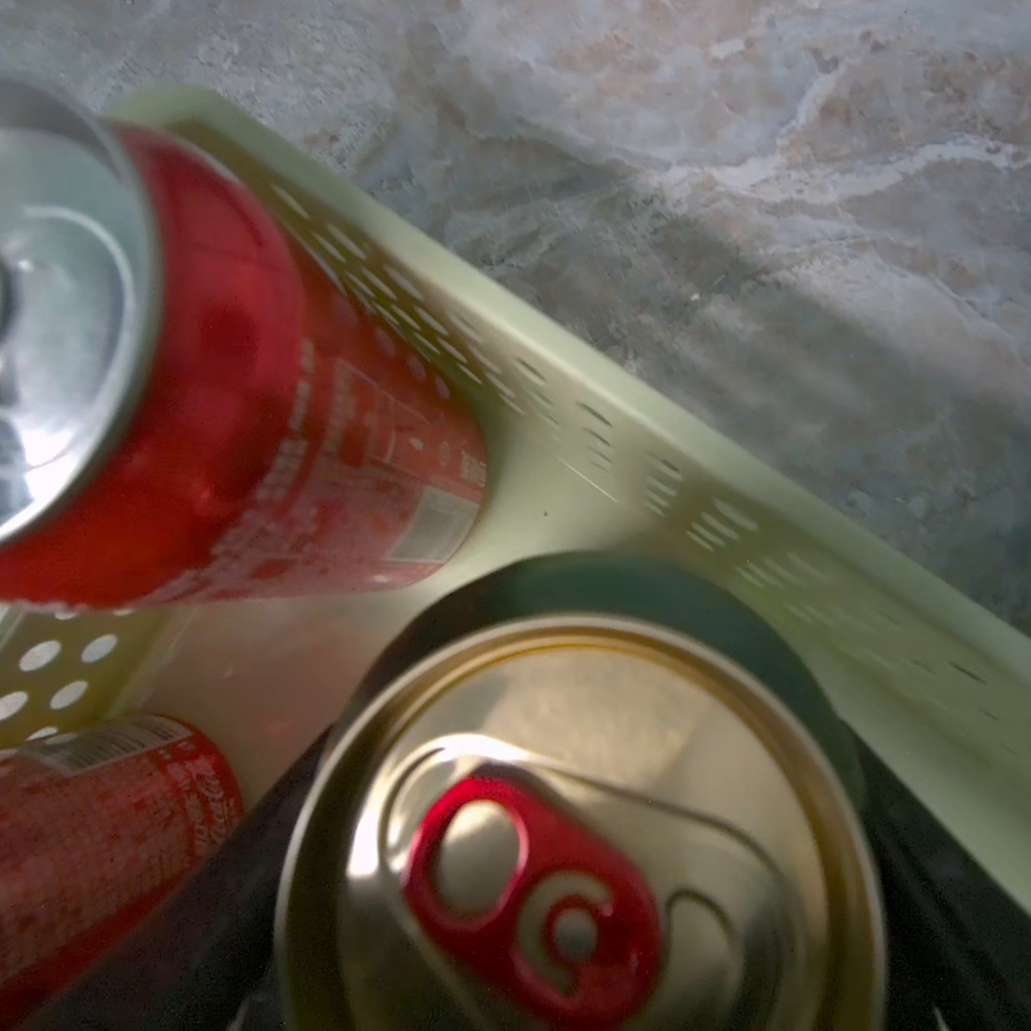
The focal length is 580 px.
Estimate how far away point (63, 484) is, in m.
0.065
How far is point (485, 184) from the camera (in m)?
0.189
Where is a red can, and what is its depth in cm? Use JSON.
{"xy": [74, 395], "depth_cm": 6.6}
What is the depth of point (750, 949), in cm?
6.2
